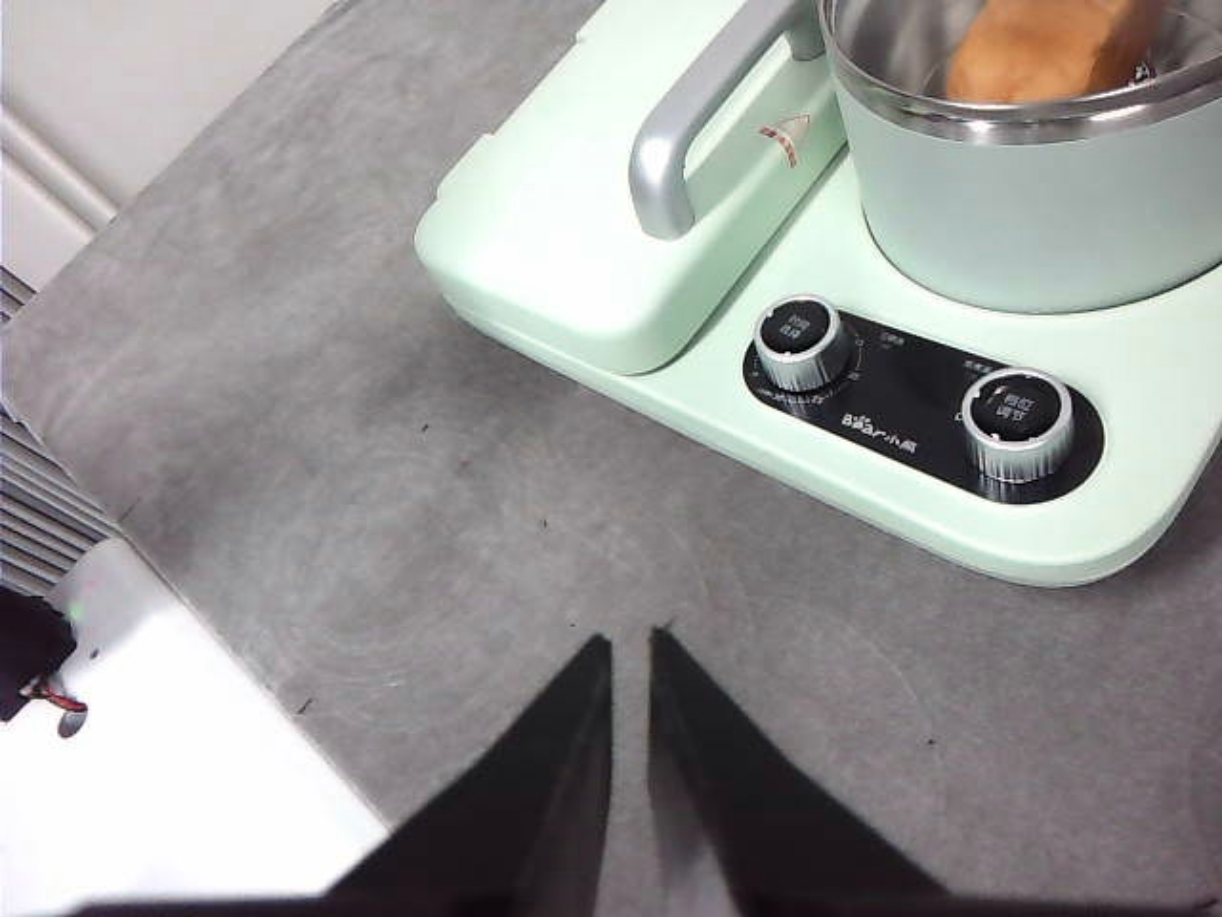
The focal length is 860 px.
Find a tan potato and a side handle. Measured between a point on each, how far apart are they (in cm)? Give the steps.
Tan potato: at (1028, 48), depth ≈ 27.4 cm
Side handle: at (701, 90), depth ≈ 34.2 cm
Offset across the image ≈ 9.9 cm
Depth offset = 34.2 - 27.4 = 6.8 cm
Straight-line distance = √(offset across the image² + depth offset²) = √(9.9² + 6.8²) = 12.0 cm
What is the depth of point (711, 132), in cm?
36.3
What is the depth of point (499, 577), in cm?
41.4
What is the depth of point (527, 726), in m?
0.093
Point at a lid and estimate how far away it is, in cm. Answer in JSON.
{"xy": [531, 243], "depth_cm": 39.6}
